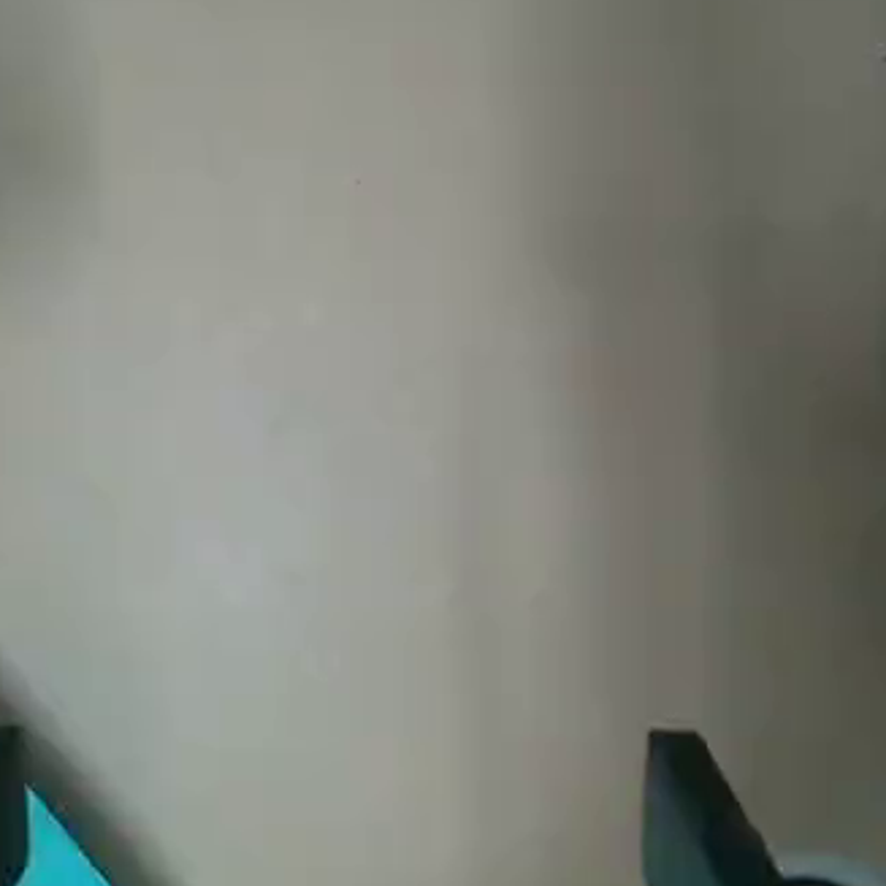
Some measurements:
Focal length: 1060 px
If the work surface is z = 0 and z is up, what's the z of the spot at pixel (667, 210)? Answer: 0.000 m.
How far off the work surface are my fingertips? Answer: 0.462 m.
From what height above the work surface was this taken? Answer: 0.607 m.
